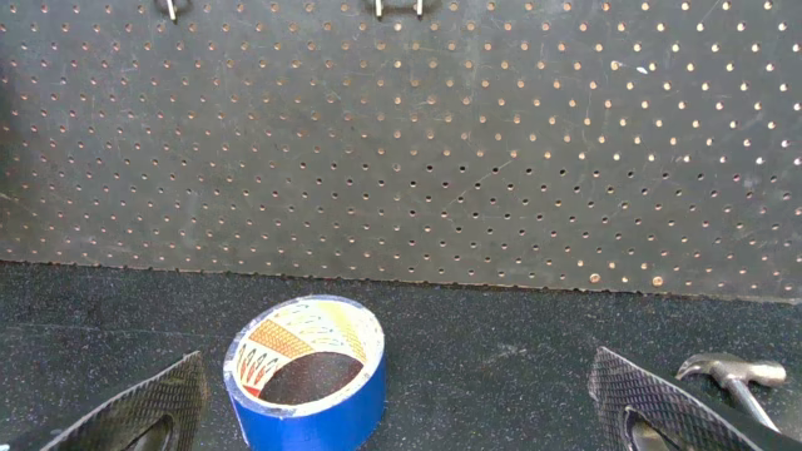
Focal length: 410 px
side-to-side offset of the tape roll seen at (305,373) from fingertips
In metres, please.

0.067 m left

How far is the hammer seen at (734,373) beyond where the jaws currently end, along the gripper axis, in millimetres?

112 mm

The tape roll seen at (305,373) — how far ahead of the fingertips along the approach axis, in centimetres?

12.5 cm

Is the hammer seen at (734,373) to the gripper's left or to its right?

right

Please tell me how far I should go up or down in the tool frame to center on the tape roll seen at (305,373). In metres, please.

0.145 m down

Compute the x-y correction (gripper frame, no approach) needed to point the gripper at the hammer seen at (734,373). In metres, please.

0.208 m right, 0.127 m down

